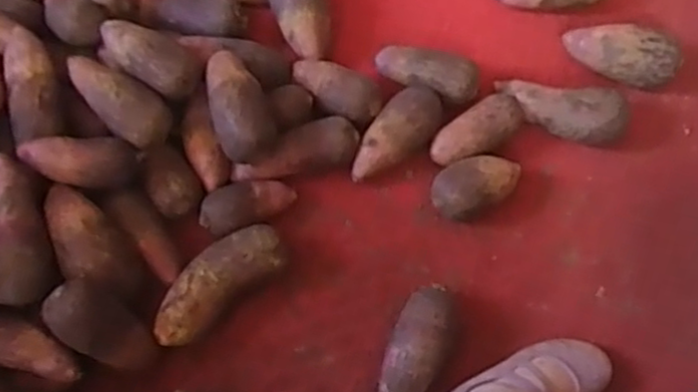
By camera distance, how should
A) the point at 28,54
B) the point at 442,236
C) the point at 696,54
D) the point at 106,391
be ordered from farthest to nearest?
the point at 696,54
the point at 442,236
the point at 28,54
the point at 106,391

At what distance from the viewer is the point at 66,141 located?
789 mm

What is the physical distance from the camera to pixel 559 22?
1.10 meters

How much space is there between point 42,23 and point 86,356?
457 millimetres

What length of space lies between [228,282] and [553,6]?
0.65 m

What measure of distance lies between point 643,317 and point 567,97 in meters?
0.31

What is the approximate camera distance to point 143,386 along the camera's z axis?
2.501ft

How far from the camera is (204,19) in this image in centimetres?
95.5

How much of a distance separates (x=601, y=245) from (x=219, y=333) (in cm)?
52.9

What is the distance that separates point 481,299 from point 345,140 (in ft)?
0.91

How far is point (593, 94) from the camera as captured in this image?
3.201 feet

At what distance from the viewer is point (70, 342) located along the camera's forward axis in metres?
0.72

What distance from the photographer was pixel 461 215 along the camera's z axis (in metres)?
0.94

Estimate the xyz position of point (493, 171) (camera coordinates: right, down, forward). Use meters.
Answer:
(0.189, -0.030, 0.920)

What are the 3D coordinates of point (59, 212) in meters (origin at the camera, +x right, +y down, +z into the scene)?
(-0.330, 0.019, 0.764)

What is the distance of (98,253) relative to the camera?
0.78m

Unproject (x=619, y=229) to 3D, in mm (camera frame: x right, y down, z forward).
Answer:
(370, 47, 970)

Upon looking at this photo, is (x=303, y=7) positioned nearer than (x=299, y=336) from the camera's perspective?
No

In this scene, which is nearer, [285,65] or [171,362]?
[171,362]

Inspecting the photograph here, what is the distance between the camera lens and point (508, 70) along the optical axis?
108.3cm

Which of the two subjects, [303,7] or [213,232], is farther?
[303,7]

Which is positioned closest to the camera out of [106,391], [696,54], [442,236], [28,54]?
[106,391]

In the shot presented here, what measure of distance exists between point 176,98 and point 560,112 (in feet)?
1.70
